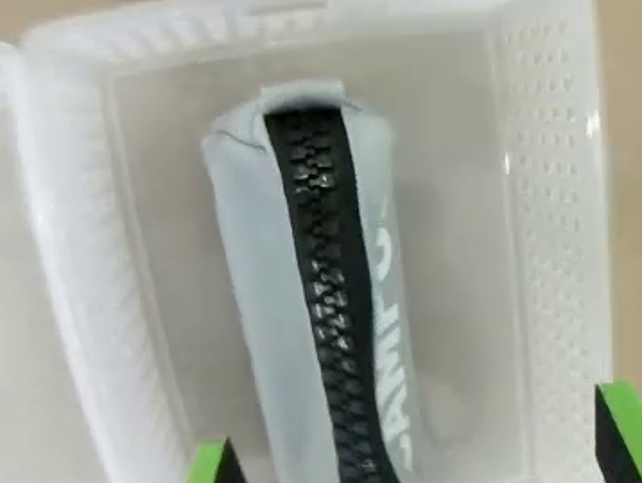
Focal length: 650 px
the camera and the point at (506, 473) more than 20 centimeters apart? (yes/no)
yes
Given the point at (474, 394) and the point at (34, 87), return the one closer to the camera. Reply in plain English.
The point at (34, 87) sits closer.
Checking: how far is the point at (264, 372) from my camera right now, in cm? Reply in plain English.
31.3 centimeters or so.
